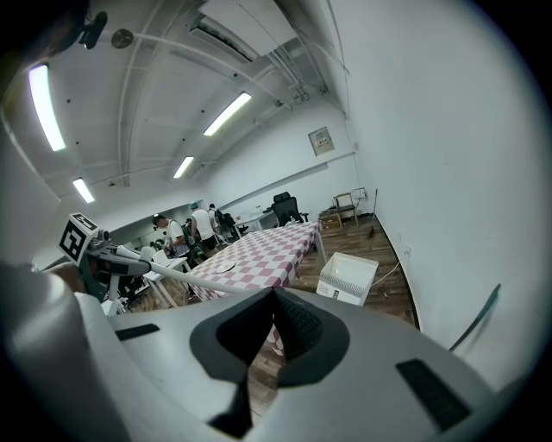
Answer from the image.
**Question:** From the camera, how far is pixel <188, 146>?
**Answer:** 2.75m

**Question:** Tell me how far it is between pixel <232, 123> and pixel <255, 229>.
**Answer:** 3.24m

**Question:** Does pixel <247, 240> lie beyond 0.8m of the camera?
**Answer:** yes

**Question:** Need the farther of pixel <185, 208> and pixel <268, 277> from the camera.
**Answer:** pixel <185, 208>

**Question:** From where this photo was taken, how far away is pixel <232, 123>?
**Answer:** 2.68m

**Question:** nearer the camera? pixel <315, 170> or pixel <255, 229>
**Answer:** pixel <315, 170>

